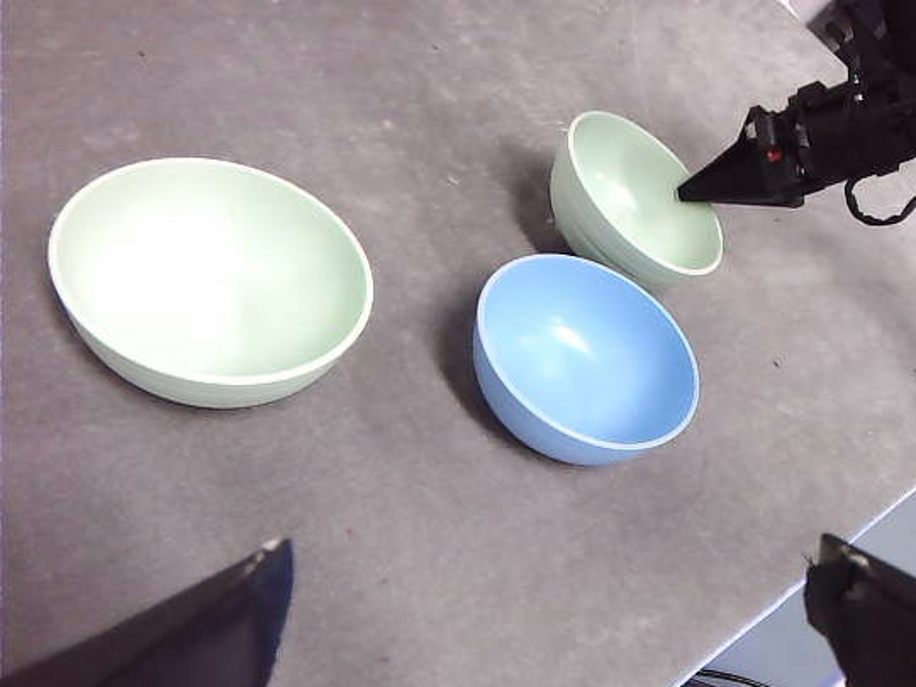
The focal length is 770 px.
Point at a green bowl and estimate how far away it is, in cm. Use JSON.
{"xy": [214, 280], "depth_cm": 40.8}
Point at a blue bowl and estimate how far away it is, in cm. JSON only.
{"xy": [586, 355], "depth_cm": 49.0}
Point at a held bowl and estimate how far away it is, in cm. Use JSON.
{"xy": [626, 197], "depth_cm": 60.0}
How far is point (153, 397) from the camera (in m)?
0.372
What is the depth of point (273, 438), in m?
0.384
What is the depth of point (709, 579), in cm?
44.6
